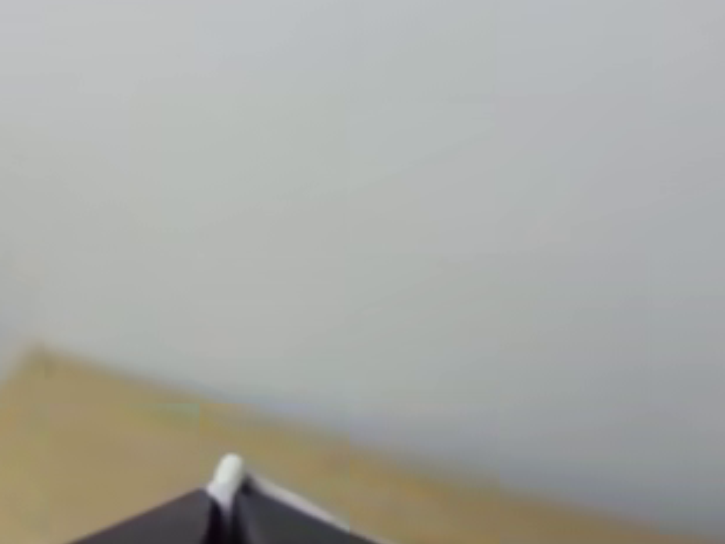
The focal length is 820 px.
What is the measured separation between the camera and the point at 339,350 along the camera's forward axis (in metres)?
0.613

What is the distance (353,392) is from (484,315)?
0.119m

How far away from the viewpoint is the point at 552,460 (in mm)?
637

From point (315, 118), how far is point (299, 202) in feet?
0.204

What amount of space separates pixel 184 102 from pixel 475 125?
0.201m

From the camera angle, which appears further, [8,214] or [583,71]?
[8,214]

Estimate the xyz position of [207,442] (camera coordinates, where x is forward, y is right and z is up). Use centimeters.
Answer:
(57.9, -11.2, -12.5)

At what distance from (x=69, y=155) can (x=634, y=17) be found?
415 millimetres

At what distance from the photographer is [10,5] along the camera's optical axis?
0.526 m

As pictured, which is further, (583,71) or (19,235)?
(19,235)

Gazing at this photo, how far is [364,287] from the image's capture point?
59.3 centimetres

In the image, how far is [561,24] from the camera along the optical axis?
1.687 feet

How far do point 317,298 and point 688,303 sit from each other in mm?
282

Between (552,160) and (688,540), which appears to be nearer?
(552,160)

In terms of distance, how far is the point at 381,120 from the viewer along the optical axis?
1.795ft

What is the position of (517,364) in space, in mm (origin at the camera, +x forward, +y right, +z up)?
(608, 119, -69)

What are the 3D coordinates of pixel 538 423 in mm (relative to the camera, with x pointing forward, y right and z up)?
(625, 141, -118)

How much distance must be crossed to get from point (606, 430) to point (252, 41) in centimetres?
40.1

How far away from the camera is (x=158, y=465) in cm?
53.9

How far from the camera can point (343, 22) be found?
0.523 meters

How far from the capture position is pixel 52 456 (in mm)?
512
